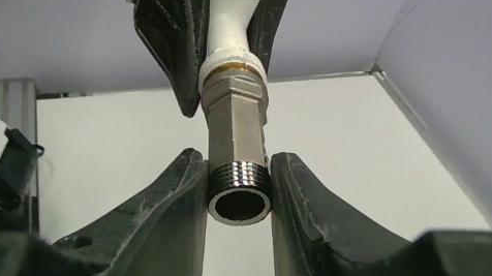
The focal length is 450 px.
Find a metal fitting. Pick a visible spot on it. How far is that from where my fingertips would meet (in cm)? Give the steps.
Where the fingertips would meet: at (240, 157), depth: about 14.9 cm
Metal fitting: at (234, 88), depth: about 16.1 cm
Forward = object depth - fingertip depth = 16.1 - 14.9 = 1.2 cm
Right of the fingertips: about -0.2 cm
Down from the fingertips: about -2.3 cm
Straight-line distance = sqrt(forward^2 + right^2 + down^2) = sqrt(1.2^2 + (-0.2)^2 + (-2.3)^2) = 2.6 cm
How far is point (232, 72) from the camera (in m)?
0.17
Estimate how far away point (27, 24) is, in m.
0.71
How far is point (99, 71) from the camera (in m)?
0.81
